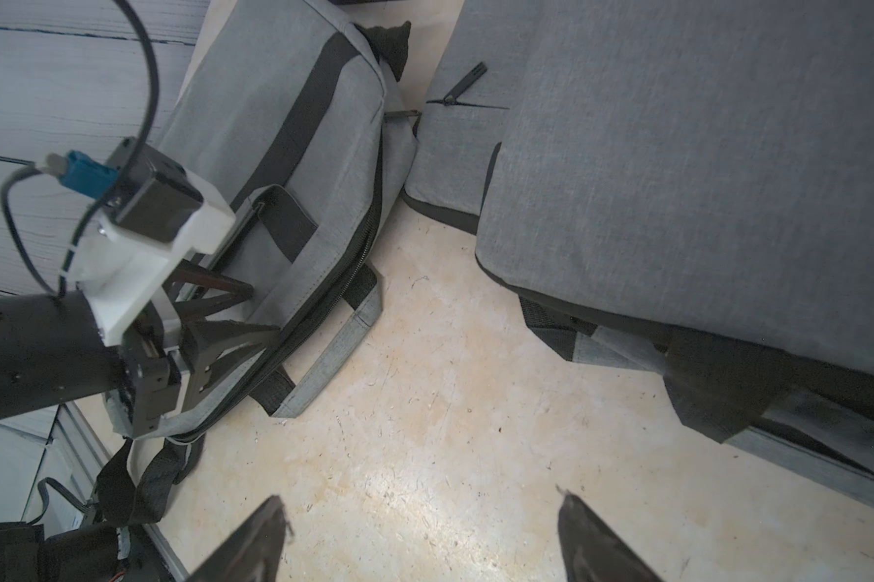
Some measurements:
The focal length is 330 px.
distance, fingertips to the grey bag at <278, 128>:
31 centimeters.
